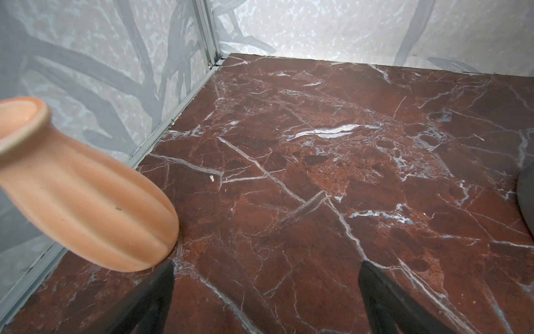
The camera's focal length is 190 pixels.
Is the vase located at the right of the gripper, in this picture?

no

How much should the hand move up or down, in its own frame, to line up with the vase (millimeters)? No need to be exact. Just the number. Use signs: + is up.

29

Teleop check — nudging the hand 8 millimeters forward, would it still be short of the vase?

yes

